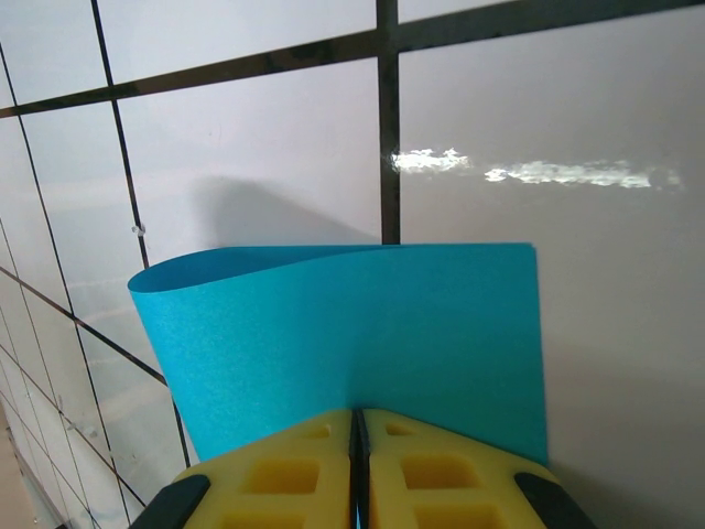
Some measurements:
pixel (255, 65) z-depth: 85mm
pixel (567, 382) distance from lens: 62mm
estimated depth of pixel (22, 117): 186mm
